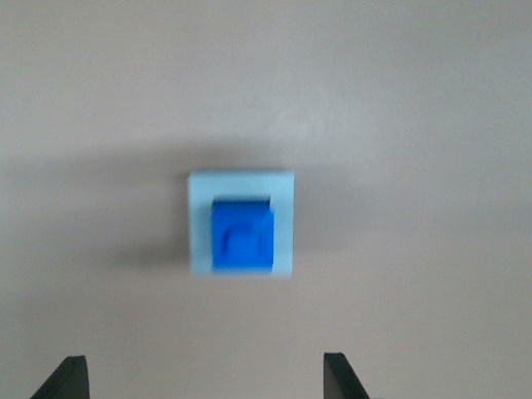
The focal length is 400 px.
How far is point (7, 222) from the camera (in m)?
0.430
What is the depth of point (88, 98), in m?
0.408
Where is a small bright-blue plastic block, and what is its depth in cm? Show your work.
Pixel: (242, 224)
Edge pixels: (242, 201), (242, 270)
Size in the image = 270 - 201 = 69 px
Real size ~ 5.9 cm
Depth = focal length * real size / size in the image = 400 * 5.9 / 69 = 34.2 cm
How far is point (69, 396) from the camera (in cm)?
12.3
